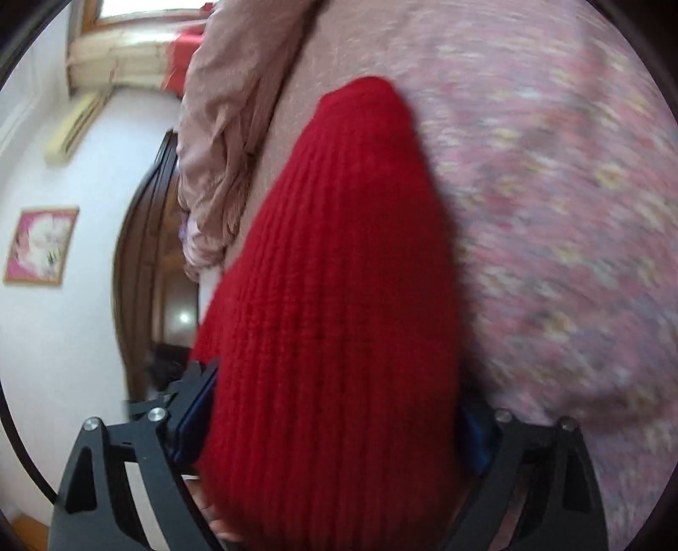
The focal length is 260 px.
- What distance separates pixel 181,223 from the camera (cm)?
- 135.6 cm.
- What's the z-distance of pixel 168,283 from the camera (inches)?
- 49.4 in.
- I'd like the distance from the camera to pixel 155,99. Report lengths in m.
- 1.547 m.
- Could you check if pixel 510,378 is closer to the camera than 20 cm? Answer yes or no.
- Yes.
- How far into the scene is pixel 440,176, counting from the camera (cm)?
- 11.7 cm.
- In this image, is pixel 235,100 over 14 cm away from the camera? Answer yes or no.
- Yes.
